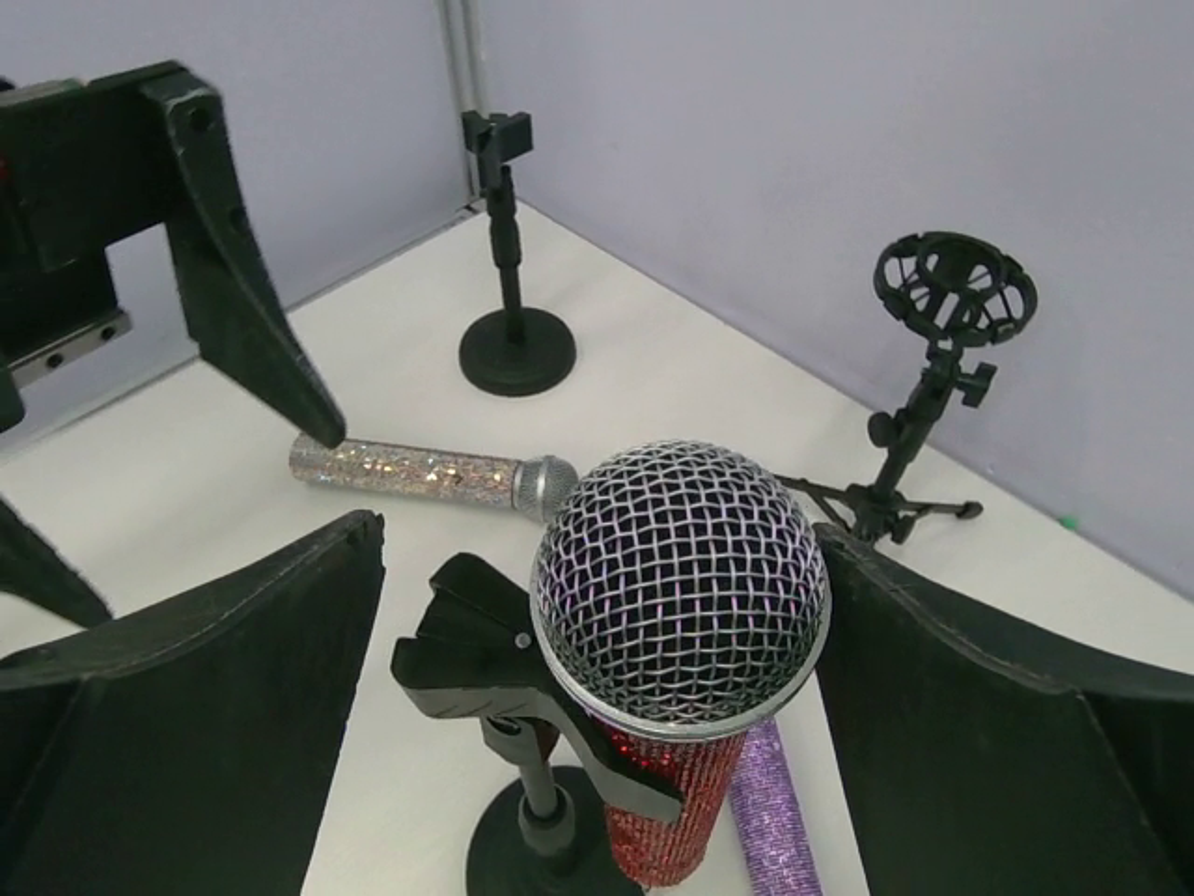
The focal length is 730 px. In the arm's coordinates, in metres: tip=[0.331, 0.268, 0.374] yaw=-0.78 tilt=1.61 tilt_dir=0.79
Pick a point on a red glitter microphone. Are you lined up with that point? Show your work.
Red glitter microphone: pixel (681, 581)
Going straight down, the gripper lands at: (586, 535)
Gap right in the picture ≈ 0.016 m
Gap up in the picture ≈ -0.022 m
Picture right, in the arm's axes = (cos(yaw), sin(yaw)) = (cos(-0.78), sin(-0.78)) = (0.711, -0.703)
Picture up, in the arm's axes = (-sin(yaw), cos(yaw)) = (0.703, 0.711)
Move = gap right * picture right + gap up * picture up = 0.016 * (0.711, -0.703) + (-0.022) * (0.703, 0.711) = (-0.004, -0.027) m
Target = tip + move = (0.331, 0.268) + (-0.004, -0.027) = (0.327, 0.241) m
Distance to move = sqrt((-0.004)^2 + (-0.027)^2) = 0.027 m
Lined up (within 0.02 m)? 0.027 >= 0.02, so no
